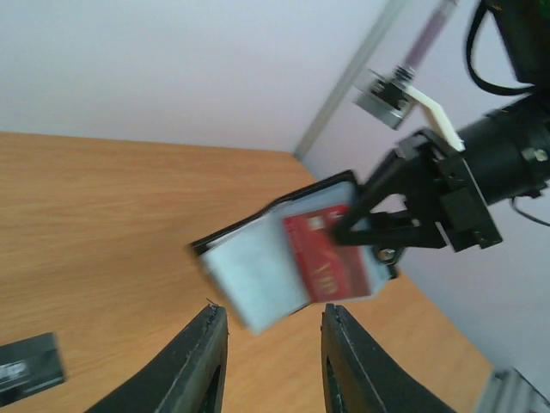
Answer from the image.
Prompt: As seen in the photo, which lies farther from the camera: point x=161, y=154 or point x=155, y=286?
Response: point x=161, y=154

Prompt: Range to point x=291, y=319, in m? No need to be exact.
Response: 0.50 meters

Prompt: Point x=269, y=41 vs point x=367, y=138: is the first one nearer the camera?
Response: yes

